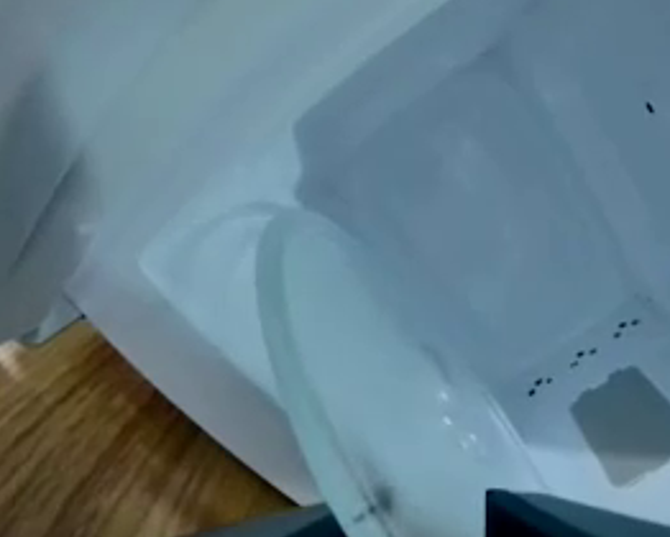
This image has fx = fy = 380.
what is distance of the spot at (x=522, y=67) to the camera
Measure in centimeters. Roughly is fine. 25 cm.
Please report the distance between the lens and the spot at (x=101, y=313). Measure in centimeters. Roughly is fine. 10 cm.
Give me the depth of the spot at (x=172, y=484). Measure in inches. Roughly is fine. 4 in.
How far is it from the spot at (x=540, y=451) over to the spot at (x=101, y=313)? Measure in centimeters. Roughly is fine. 31 cm.
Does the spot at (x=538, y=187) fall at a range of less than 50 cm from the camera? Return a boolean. True
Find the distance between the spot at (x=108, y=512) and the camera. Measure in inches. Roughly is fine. 4 in.
